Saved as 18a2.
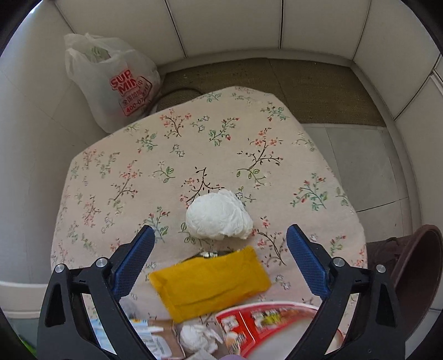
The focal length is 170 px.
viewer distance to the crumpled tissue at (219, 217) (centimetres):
17.4
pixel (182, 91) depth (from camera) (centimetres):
61.4
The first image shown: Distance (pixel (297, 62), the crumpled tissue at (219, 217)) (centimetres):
80.8
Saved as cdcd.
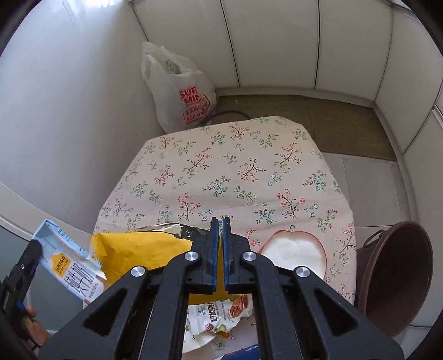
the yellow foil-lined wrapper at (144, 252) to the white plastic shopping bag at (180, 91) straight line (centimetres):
70.9
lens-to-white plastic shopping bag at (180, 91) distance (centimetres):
65.4
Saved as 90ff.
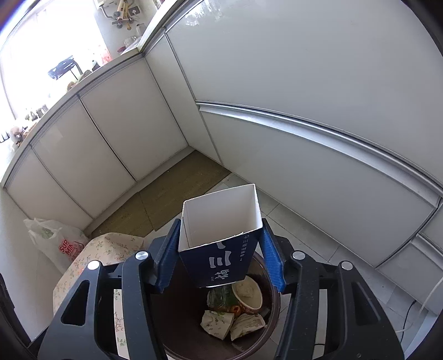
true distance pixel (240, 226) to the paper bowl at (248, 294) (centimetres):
33.9
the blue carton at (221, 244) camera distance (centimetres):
10.3
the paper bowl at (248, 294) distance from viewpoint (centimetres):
37.1
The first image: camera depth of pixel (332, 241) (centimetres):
16.3
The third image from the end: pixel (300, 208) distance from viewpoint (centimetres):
18.1
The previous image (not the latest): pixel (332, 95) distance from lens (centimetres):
69.9
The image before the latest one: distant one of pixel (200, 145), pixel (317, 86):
pixel (317, 86)
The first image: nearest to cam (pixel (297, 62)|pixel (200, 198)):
pixel (200, 198)
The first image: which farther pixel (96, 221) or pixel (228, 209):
pixel (96, 221)
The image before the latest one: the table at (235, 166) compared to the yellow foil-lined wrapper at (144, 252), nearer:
yellow foil-lined wrapper
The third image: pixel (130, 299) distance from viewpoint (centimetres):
4.6
